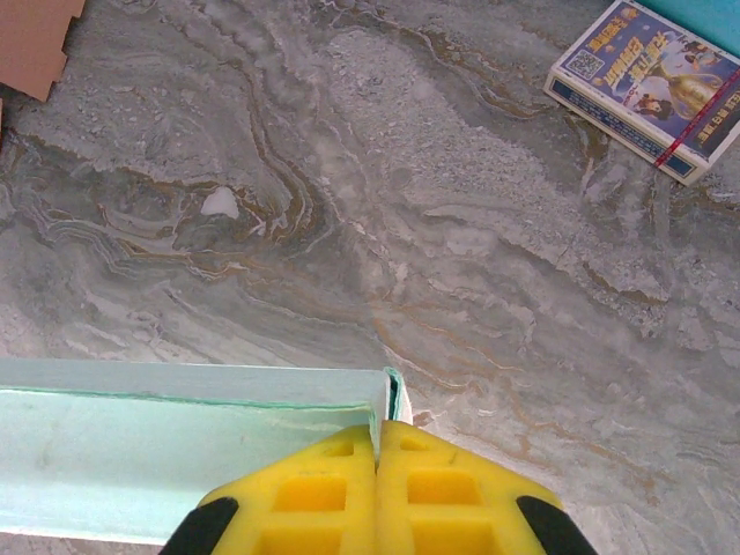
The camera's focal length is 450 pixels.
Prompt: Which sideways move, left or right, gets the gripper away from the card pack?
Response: left

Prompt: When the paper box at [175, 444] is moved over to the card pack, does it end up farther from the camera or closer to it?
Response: farther

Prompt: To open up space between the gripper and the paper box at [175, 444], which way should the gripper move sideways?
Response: right

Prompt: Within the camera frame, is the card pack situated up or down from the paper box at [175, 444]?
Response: up

